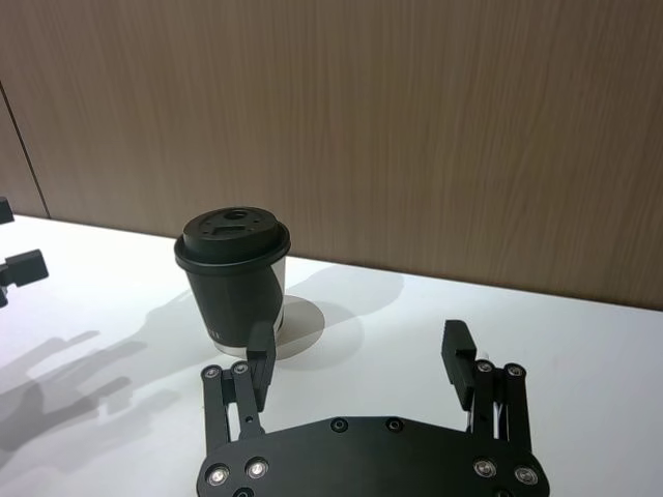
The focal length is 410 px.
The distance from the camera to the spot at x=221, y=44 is 398 mm.
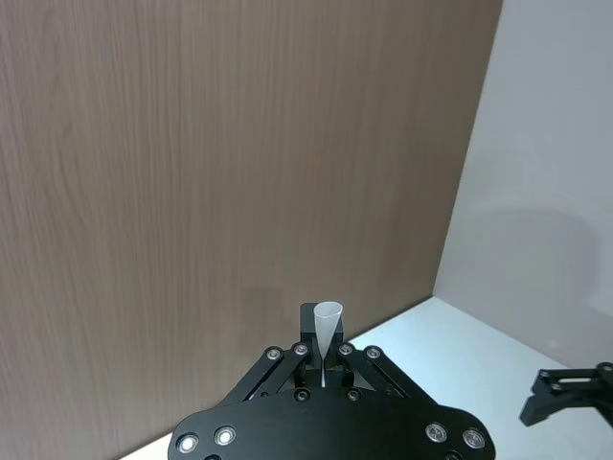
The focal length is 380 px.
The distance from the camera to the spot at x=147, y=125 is 336 mm.
